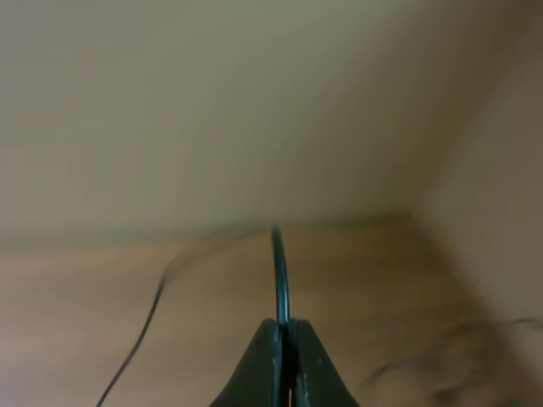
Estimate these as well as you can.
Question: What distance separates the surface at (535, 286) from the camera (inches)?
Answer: 23.0

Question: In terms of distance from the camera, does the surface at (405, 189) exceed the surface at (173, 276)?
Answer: yep

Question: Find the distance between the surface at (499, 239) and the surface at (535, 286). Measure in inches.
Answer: 3.8

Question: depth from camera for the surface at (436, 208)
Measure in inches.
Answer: 30.4

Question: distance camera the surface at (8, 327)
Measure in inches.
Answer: 19.3

